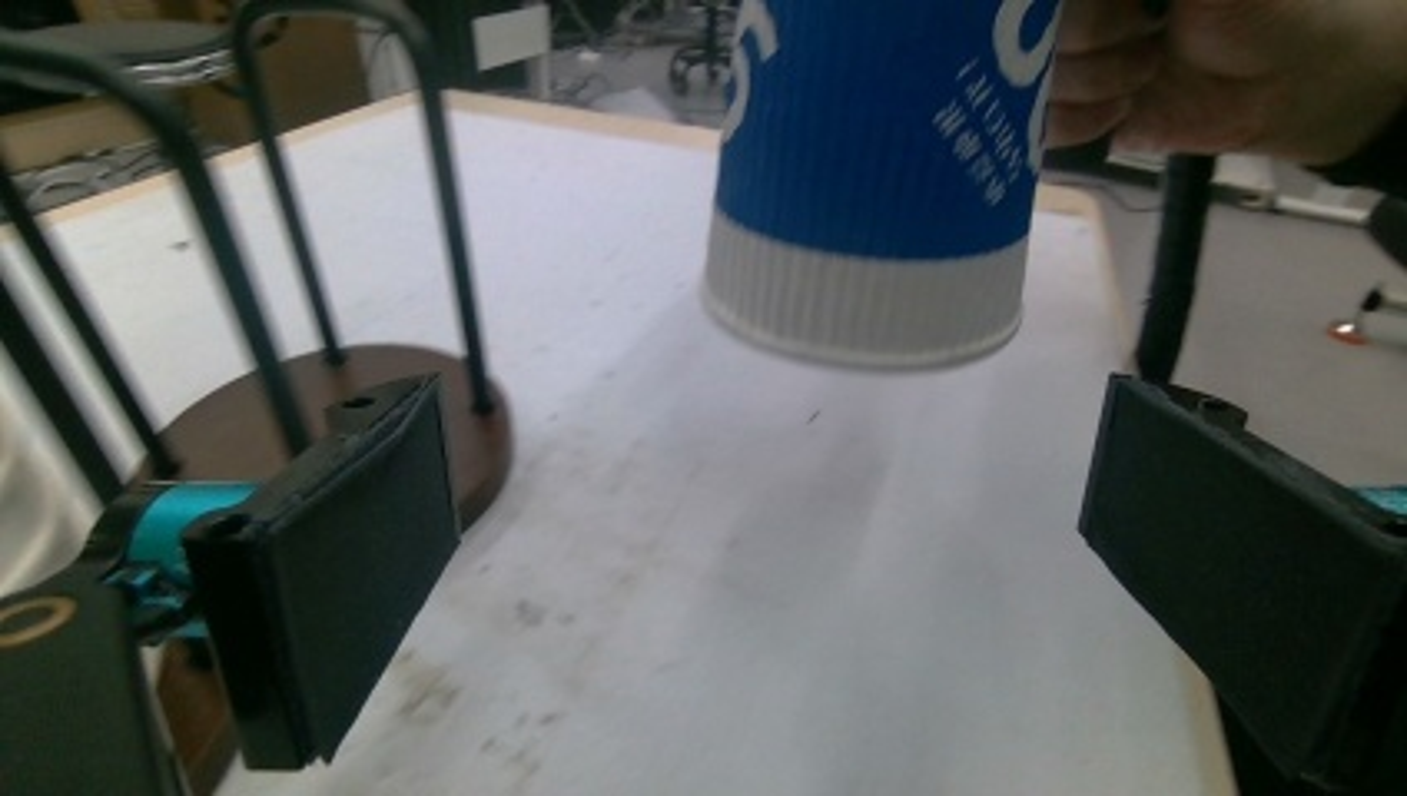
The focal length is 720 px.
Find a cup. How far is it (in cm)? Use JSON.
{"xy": [874, 177], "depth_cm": 13.4}
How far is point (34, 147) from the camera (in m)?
2.074
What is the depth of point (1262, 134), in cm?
22.6
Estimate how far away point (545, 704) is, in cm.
16.9
